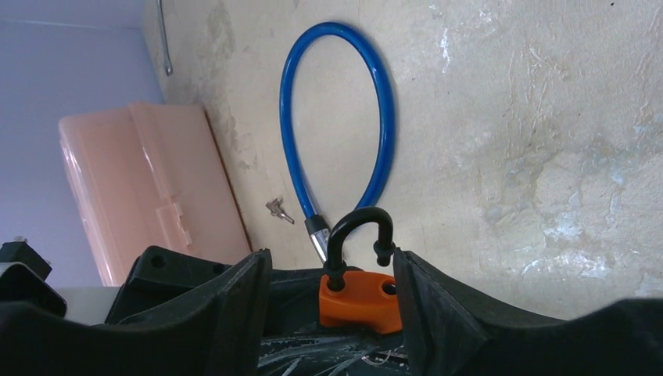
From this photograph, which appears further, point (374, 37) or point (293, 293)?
point (374, 37)

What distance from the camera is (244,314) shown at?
0.336 feet

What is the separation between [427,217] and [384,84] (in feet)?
0.40

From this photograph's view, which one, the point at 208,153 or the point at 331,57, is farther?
the point at 208,153

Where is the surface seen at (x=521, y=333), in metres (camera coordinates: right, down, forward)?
(0.026, 0.020, 0.047)

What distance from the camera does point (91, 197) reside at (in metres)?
0.47

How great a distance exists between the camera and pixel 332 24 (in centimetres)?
31.5

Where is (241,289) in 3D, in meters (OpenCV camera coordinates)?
(-0.028, 0.028, 0.099)

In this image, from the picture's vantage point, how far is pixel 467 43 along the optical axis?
0.24 metres

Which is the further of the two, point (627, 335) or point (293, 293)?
point (293, 293)

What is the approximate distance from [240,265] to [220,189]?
497 millimetres

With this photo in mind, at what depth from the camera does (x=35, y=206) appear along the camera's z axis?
2.071ft

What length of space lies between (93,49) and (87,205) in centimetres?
47.5

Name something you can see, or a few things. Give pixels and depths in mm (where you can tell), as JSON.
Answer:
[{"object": "small loose key", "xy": [274, 208], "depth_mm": 498}, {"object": "shackle", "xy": [358, 220], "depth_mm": 141}, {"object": "orange padlock", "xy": [357, 304], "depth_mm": 157}, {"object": "blue cable lock", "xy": [384, 110]}, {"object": "pink toolbox", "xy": [148, 188], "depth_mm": 510}, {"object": "table", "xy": [547, 117], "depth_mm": 210}]

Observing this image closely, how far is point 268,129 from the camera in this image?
0.46 m

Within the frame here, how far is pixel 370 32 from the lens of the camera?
29.5 cm

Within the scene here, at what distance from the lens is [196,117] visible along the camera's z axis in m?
0.59

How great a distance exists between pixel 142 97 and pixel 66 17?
0.20 m
